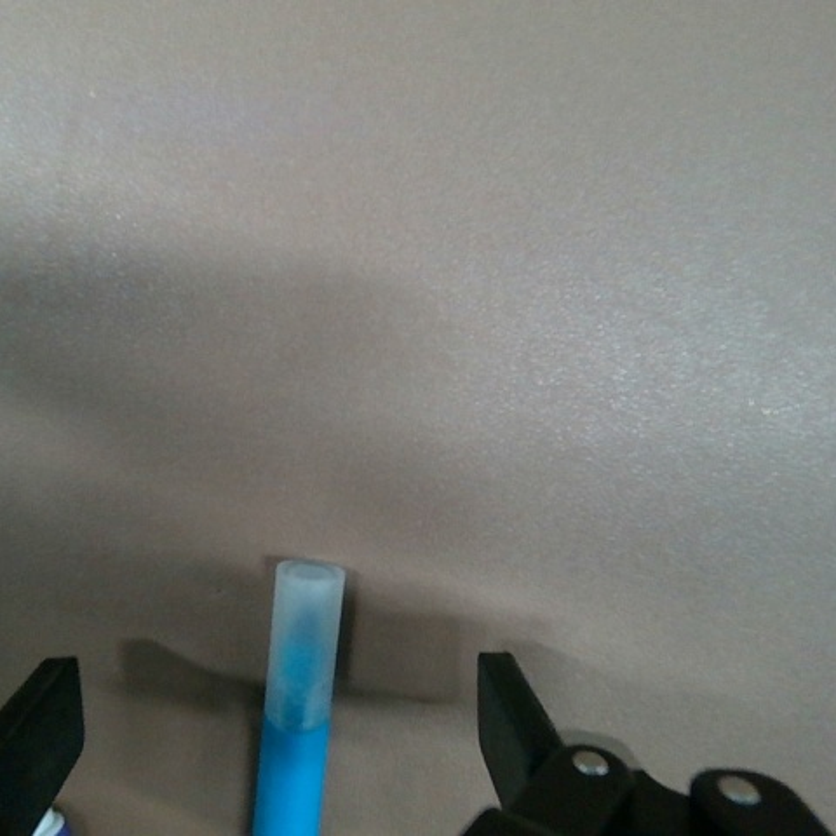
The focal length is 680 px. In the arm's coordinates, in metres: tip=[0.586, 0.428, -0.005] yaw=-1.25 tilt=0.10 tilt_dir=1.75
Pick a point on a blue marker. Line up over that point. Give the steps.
Blue marker: at (307, 587)
Going straight down, the gripper lands at: (280, 665)
Error right in the picture ≈ 0.008 m
Error up in the picture ≈ 0.025 m
Picture right, in the arm's axes = (cos(yaw), sin(yaw)) = (cos(-1.25), sin(-1.25)) = (0.315, -0.949)
Picture up, in the arm's axes = (-sin(yaw), cos(yaw)) = (0.949, 0.315)
Move = error right × picture right + error up × picture up = 0.008 × (0.315, -0.949) + 0.025 × (0.949, 0.315) = (0.026, 0.000) m
Goal = tip + move = (0.586, 0.428) + (0.026, 0.000) = (0.612, 0.428) m
Distance to move = √(0.026² + 0.000²) = 0.026 m
Lined up to begin with (within 0.02 m)? 0.026 ≥ 0.02, so no
